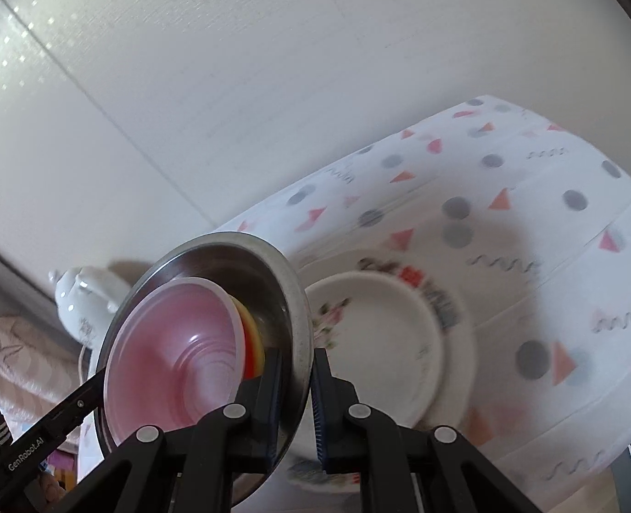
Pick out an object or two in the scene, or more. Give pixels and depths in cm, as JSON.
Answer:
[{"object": "stacked white floral ceramic plates", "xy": [393, 350], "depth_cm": 20.2}]

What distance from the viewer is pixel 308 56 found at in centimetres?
35.5

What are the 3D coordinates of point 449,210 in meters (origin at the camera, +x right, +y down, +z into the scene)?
(0.144, -0.052, 0.276)

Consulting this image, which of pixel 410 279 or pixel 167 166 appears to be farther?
pixel 167 166

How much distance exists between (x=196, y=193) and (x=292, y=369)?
427 millimetres

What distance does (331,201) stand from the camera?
38.3 cm

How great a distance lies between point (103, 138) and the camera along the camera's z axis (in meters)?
0.334

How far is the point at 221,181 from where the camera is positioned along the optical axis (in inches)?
17.83

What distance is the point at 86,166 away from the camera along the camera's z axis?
0.346m

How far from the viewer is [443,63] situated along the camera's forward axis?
39.5 centimetres

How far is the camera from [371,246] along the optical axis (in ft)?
0.971

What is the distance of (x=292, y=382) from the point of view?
0.346 feet

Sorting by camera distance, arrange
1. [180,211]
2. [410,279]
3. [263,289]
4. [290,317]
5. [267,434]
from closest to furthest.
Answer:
[267,434] < [290,317] < [263,289] < [410,279] < [180,211]

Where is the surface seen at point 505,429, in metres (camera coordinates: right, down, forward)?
(0.133, 0.112, 0.131)

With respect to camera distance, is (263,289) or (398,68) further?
(398,68)

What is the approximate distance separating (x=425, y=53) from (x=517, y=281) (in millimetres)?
426

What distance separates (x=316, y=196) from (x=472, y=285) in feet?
0.855

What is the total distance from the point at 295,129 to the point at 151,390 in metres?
0.417
